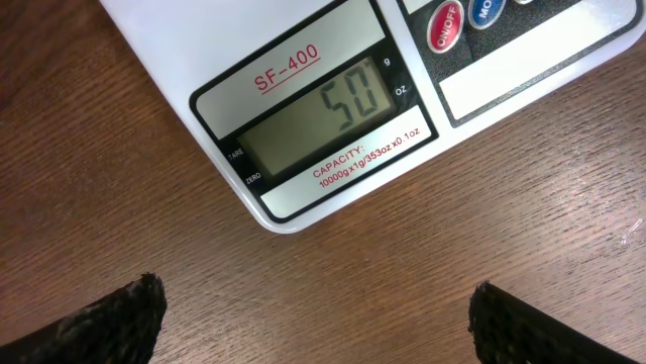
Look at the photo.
> Of pixel 499,260 and the display at 314,115, which is a longer way from the camera?
pixel 499,260
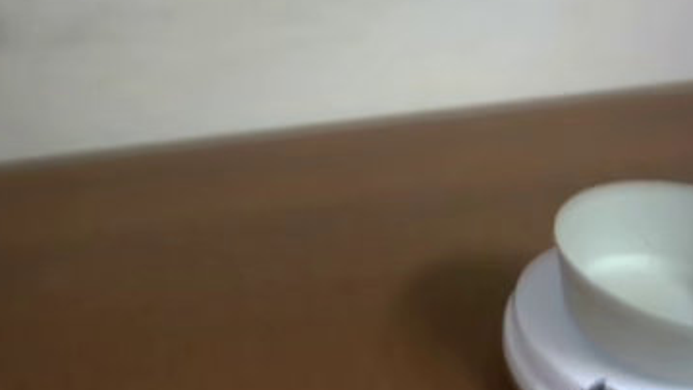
> Of pixel 431,10 and pixel 481,269, which is a longer way from the camera?
pixel 431,10
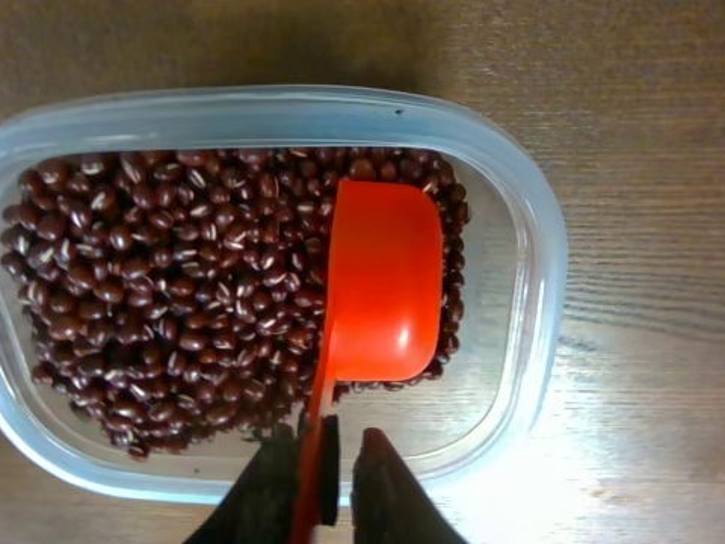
> Of pixel 565,147 and the tub at 517,180, which is a longer way from the camera?
pixel 565,147
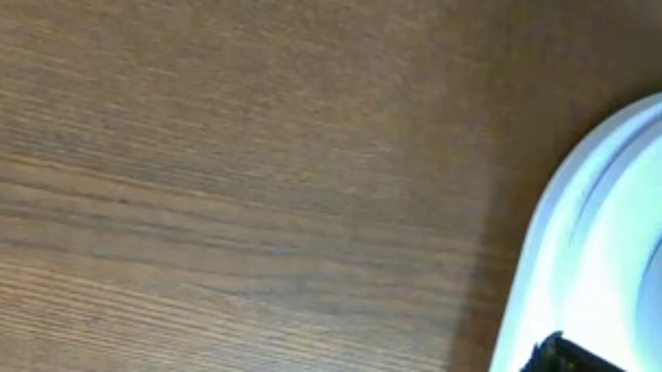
> Of pixel 140,183 and pixel 410,201, which is a longer way from the camera?
pixel 410,201
